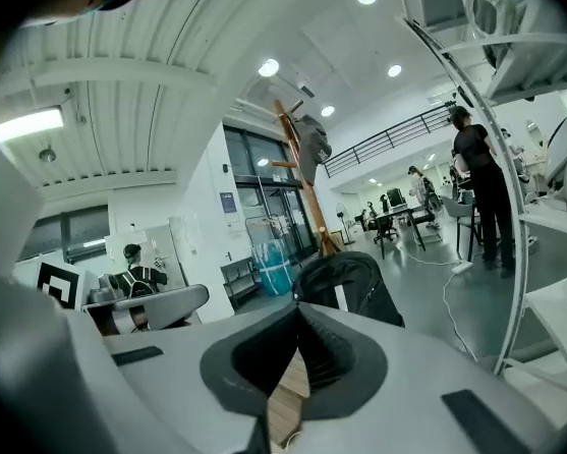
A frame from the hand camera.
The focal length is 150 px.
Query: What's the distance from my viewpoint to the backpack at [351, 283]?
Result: 378 millimetres, roughly.
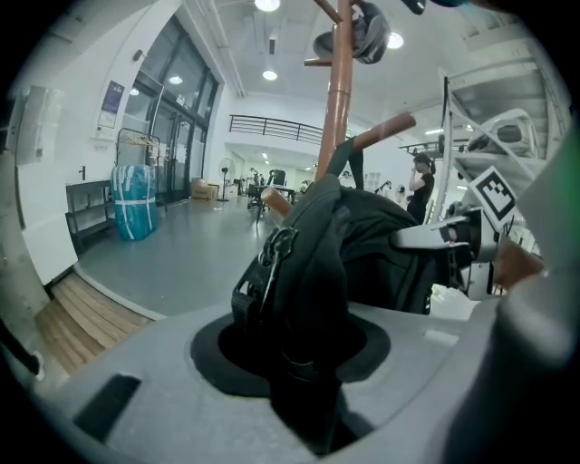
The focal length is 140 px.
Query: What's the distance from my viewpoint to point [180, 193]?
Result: 3239 millimetres, roughly.
